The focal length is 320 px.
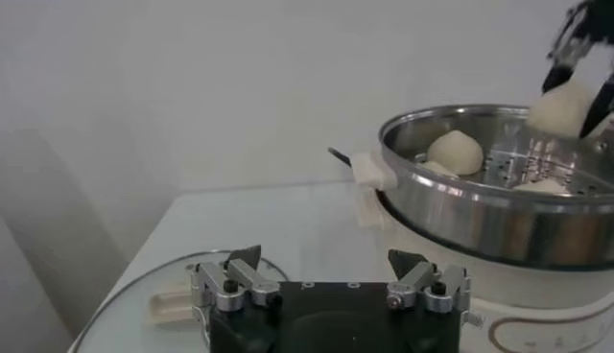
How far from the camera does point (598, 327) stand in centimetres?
29.7

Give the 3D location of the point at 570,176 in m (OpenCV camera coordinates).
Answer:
(0.344, -0.001, 0.410)

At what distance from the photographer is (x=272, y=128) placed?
692mm

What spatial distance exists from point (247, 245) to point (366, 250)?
0.208m

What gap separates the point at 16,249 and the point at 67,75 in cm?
36.9

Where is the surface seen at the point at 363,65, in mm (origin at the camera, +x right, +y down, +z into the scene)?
(110, -226, 637)

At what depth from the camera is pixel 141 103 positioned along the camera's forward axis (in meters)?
0.659

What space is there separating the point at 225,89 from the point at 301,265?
387mm

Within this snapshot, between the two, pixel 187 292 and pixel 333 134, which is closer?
pixel 187 292

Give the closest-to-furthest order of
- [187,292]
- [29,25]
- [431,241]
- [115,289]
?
[431,241], [187,292], [115,289], [29,25]

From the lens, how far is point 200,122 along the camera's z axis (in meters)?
0.681

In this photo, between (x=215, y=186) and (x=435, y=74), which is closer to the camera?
(x=435, y=74)

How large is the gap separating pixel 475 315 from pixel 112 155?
747 mm

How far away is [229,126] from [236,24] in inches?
7.99

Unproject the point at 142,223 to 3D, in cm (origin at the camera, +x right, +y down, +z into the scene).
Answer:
(-41.5, 11.2, 78.4)

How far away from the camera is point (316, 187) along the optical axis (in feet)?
2.409

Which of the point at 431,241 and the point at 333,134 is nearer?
the point at 431,241

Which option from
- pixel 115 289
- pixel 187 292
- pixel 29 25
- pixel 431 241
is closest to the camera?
pixel 431 241

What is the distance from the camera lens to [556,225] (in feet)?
0.781

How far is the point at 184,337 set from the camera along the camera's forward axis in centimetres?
39.5

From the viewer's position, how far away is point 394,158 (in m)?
0.318

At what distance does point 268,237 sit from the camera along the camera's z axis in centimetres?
57.9

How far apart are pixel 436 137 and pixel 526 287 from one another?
9.95 inches
